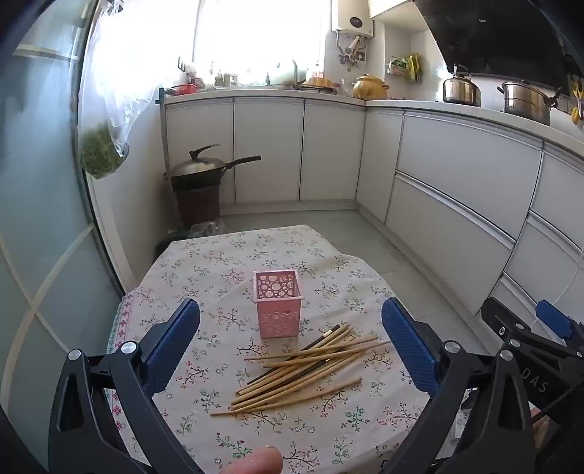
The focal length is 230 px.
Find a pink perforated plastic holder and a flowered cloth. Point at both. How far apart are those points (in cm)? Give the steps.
Pink perforated plastic holder: at (284, 316), depth: about 34.6 cm
Flowered cloth: at (335, 282), depth: about 51.7 cm
Offset across the image: about 11.6 cm
Depth offset = 51.7 - 34.6 = 17.1 cm
Total distance = sqrt(offset across the image^2 + depth offset^2) = sqrt(11.6^2 + 17.1^2) = 20.7 cm
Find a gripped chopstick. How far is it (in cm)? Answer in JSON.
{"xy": [337, 354], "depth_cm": 33.6}
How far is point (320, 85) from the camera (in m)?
1.234
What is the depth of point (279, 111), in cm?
113.0
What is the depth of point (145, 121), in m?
0.747
